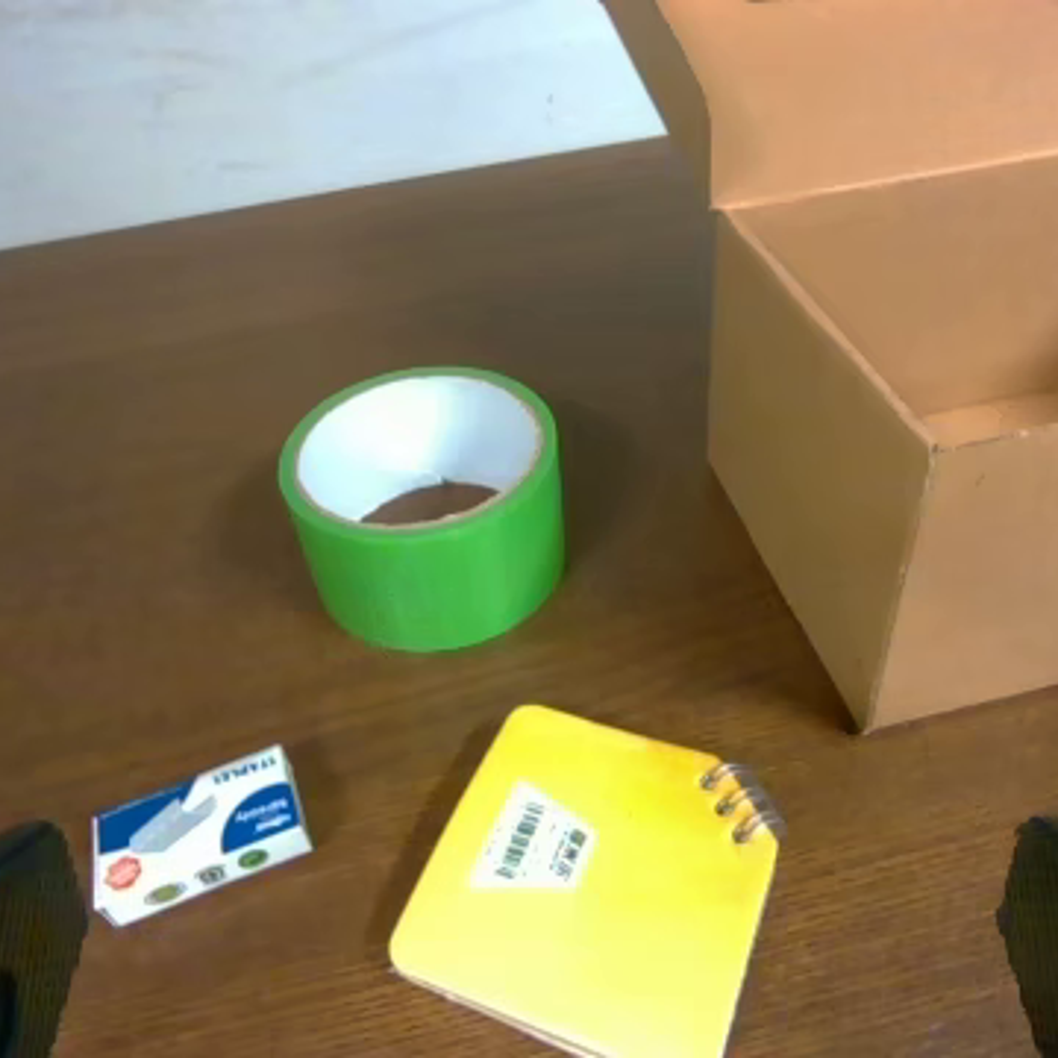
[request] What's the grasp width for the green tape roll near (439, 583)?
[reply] 8.2 centimeters
